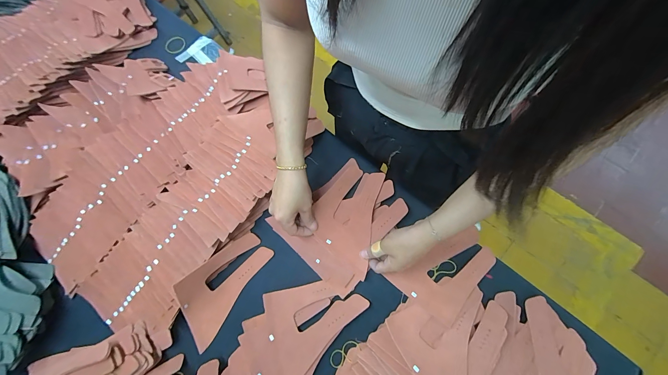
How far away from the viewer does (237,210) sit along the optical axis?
1.584 ft

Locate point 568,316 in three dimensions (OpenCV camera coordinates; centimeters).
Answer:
(36.3, 19.9, 43.3)

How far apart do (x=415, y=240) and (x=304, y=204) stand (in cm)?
17.2

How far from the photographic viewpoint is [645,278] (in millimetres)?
1079

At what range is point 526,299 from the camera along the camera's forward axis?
1.448 ft

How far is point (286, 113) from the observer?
40.8cm

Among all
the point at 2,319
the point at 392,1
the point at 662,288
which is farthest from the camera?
the point at 662,288

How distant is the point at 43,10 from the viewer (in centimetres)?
69.9

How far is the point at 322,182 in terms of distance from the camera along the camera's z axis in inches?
21.19

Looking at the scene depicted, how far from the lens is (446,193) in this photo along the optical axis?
0.491 metres

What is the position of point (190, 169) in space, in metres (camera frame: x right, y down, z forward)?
(-0.269, -0.033, 0.526)

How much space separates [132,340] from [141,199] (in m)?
0.232

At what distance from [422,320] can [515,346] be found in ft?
0.438

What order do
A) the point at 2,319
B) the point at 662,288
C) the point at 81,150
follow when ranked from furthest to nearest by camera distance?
1. the point at 662,288
2. the point at 81,150
3. the point at 2,319

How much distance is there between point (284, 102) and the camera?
0.406 meters

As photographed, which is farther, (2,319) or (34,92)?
(34,92)

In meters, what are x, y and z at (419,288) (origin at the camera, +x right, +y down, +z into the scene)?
(0.141, 0.167, 0.462)

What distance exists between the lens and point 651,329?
1.048 m

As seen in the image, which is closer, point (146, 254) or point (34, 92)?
point (146, 254)

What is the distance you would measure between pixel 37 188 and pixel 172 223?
10.31 inches

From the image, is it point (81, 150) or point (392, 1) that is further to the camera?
point (81, 150)

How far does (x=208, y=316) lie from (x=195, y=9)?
71.66 inches

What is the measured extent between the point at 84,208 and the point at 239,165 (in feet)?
0.930
